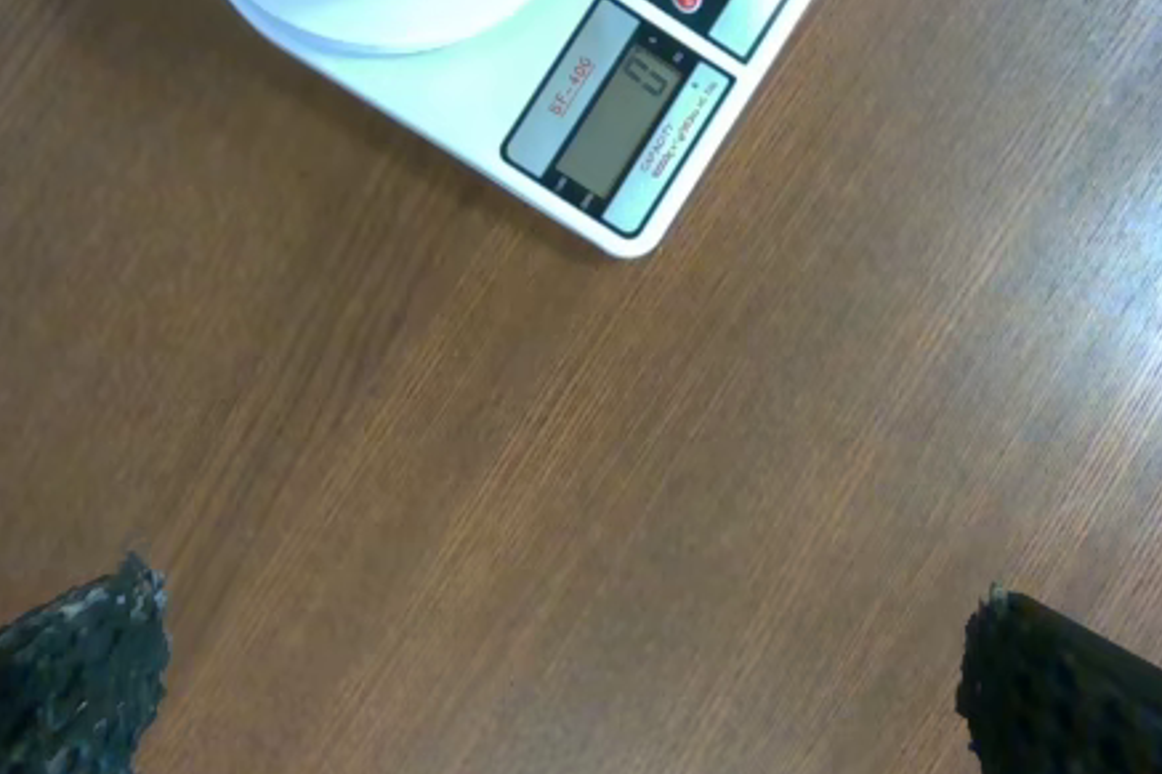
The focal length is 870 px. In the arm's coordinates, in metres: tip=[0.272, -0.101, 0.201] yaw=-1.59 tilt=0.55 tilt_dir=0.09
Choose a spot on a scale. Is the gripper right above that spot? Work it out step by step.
Scale: pixel (567, 57)
Spot straight below the gripper: (612, 477)
Error right in the image: about -0.016 m
Error up in the image: about 0.143 m
Image right, in the arm's axes = (cos(yaw), sin(yaw)) = (cos(-1.59), sin(-1.59)) = (-0.019, -1.000)
Image up, in the arm's axes = (-sin(yaw), cos(yaw)) = (1.000, -0.019)
Move = error right * image right + error up * image up = -0.016 * (-0.019, -1.000) + 0.143 * (1.000, -0.019) = (0.143, 0.013) m
Goal = tip + move = (0.272, -0.101) + (0.143, 0.013) = (0.415, -0.088) m
Length of the move = sqrt(0.143^2 + 0.013^2) = 0.144 m
Lined up (within 0.02 m)? 0.144 >= 0.02, so no
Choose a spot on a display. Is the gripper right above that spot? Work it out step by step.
Display: pixel (639, 94)
Spot straight below the gripper: (612, 477)
Error right in the image: about 0.008 m
Error up in the image: about 0.131 m
Image right, in the arm's axes = (cos(yaw), sin(yaw)) = (cos(-1.59), sin(-1.59)) = (-0.019, -1.000)
Image up, in the arm's axes = (-sin(yaw), cos(yaw)) = (1.000, -0.019)
Move = error right * image right + error up * image up = 0.008 * (-0.019, -1.000) + 0.131 * (1.000, -0.019) = (0.131, -0.010) m
Goal = tip + move = (0.272, -0.101) + (0.131, -0.010) = (0.403, -0.111) m
Length of the move = sqrt(0.131^2 + (-0.010)^2) = 0.131 m
Lined up (within 0.02 m)? 0.131 >= 0.02, so no
